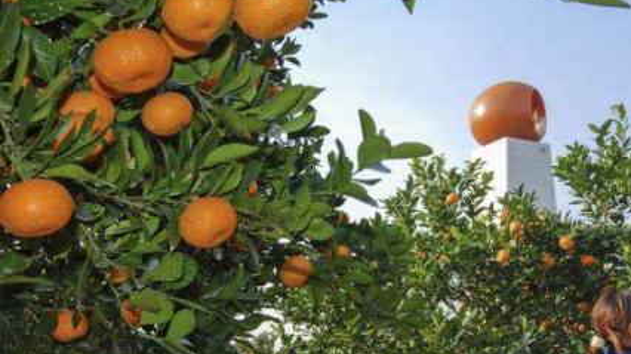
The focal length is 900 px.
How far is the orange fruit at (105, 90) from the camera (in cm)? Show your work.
Opposite edges: (90, 74), (122, 98)
Real size ~ 6.6 cm
Size in pixels = sqrt((122 - 90)**2 + (98 - 74)**2) = 40 px
Distance from the camera = focal length * real size / size in pixels = 900 * 6.6 / 40 = 148.5 cm
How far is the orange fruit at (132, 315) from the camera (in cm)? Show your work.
Opposite edges: (130, 301), (130, 325)
Real size ~ 5.1 cm
Size in pixels = 325 - 301 = 24 px
Distance from the camera = focal length * real size / size in pixels = 900 * 5.1 / 24 = 191.2 cm
